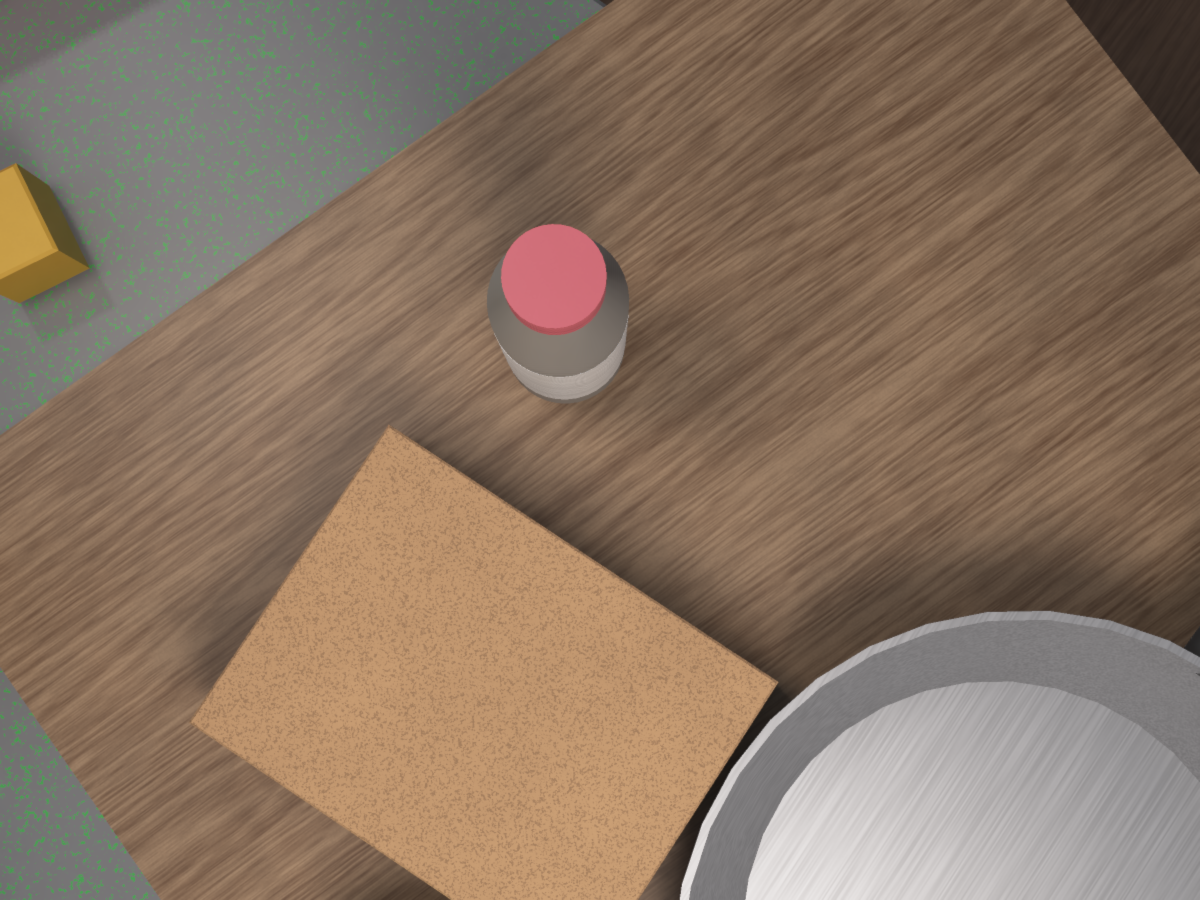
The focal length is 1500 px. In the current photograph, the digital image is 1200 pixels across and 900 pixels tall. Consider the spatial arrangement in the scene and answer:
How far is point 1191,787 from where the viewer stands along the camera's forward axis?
545 millimetres

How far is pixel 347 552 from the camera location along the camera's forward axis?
513 millimetres

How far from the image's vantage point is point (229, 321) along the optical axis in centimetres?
56.2

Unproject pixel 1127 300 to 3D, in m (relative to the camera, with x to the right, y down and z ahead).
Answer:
(0.197, -0.056, 0.563)

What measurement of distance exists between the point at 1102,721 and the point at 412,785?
0.819ft

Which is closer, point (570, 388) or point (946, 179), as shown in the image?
point (570, 388)

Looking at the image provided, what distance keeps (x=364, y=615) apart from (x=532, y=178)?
17.7 cm

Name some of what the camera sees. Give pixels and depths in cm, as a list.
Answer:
- bottle (560,313): 42.7 cm

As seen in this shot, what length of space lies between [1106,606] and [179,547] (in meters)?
0.34

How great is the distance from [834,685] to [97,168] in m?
0.33

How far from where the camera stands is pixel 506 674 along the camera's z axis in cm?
50.9

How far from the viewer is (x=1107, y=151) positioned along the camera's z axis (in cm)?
56.7

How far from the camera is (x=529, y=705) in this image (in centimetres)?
50.9

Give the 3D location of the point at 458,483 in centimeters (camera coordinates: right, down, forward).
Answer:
(-4.8, 1.1, 51.4)

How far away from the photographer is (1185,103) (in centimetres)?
129.4

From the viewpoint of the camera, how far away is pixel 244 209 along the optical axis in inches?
22.30
